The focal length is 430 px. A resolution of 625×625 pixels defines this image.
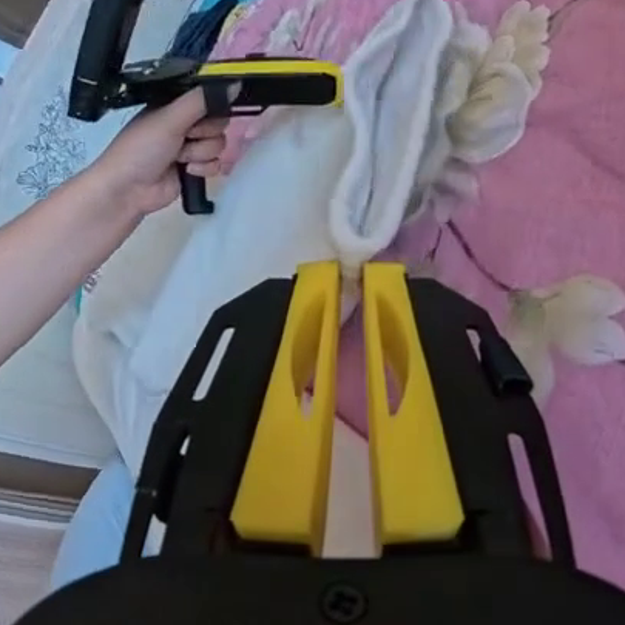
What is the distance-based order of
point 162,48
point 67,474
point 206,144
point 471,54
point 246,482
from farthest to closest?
point 67,474 > point 162,48 > point 206,144 > point 471,54 > point 246,482

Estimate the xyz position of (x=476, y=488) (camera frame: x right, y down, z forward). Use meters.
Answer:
(0.026, 0.029, 0.065)

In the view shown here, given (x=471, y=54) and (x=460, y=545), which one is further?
(x=471, y=54)

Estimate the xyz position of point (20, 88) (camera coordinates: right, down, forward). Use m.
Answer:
(-0.811, -0.580, 0.931)

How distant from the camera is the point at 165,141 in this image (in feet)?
0.863

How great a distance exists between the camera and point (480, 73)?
0.198 metres

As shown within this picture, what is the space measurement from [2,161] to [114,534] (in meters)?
1.024

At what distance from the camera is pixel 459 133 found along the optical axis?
0.203 m

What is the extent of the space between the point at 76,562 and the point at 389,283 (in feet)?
1.802

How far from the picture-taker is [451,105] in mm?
212

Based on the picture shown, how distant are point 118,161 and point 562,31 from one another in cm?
27.6

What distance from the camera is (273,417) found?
7.9cm

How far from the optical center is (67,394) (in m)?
1.304

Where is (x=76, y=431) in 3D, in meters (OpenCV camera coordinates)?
(-0.805, 0.416, 1.345)

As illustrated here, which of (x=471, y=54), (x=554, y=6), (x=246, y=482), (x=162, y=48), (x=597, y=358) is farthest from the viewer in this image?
(x=162, y=48)

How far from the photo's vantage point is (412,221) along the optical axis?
213 millimetres

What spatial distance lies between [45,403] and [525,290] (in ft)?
4.948

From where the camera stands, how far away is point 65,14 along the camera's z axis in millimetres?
918

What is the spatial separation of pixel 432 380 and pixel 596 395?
0.253 ft

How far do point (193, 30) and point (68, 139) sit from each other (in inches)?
19.23

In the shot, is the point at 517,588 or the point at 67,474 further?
the point at 67,474

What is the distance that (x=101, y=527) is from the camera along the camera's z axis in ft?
1.549
